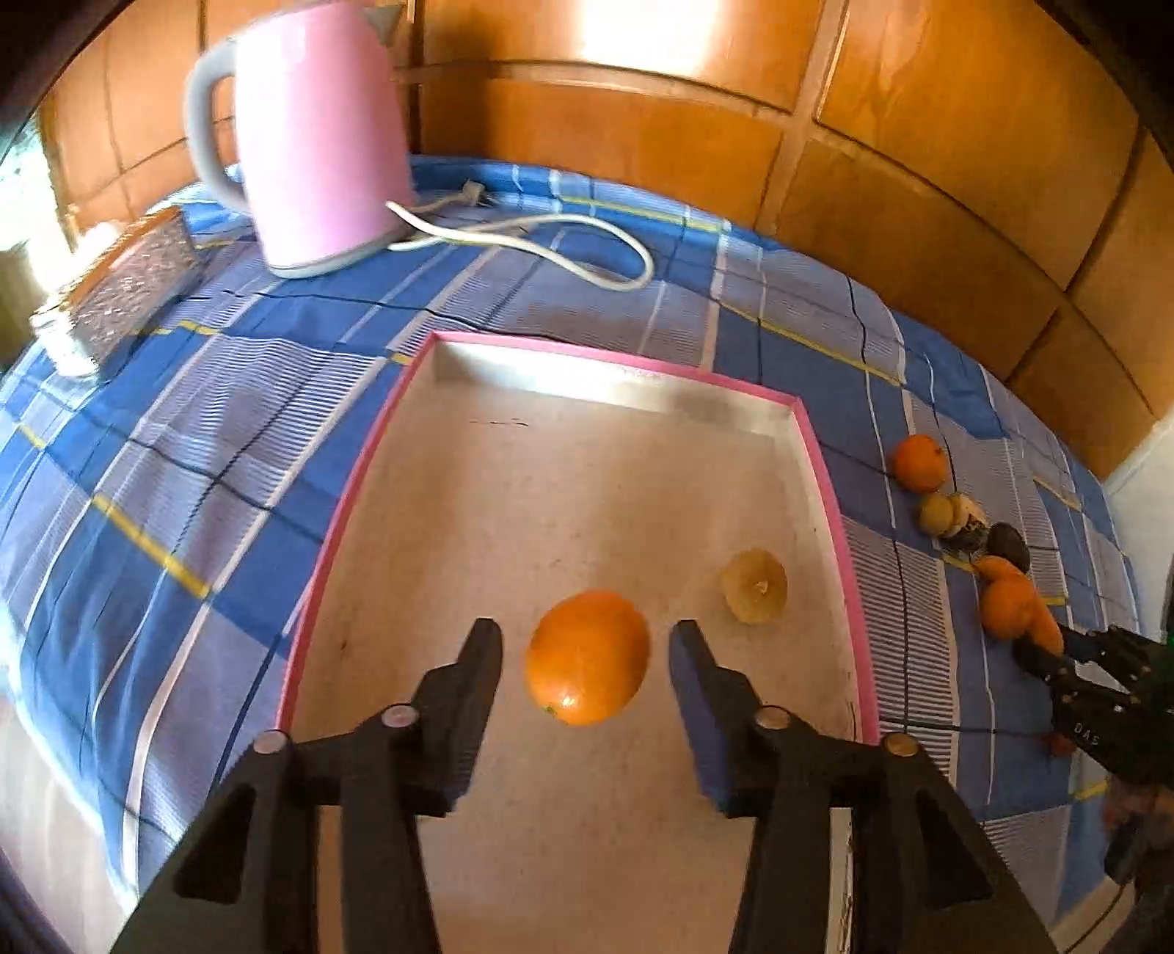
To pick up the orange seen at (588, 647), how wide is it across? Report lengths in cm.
3.2

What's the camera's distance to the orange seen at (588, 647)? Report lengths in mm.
113

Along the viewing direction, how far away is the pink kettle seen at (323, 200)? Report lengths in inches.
9.2

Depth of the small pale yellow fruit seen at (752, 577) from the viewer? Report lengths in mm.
156

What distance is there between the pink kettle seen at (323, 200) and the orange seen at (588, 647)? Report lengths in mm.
351

